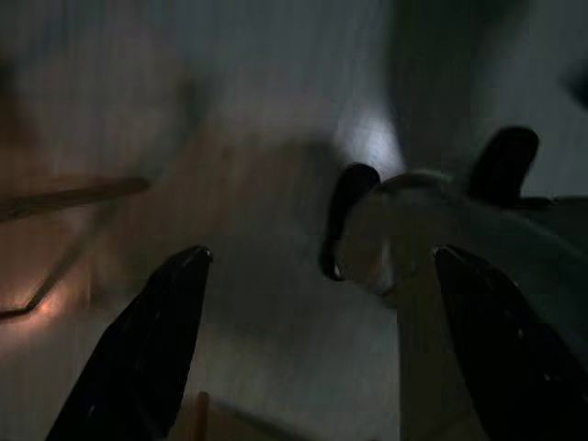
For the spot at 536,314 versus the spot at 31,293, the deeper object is the spot at 31,293.
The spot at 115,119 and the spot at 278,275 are 0.363 m apart.
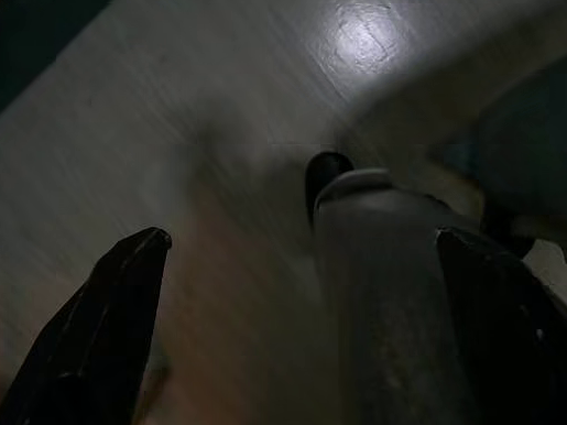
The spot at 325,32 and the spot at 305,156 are 0.168 m apart.
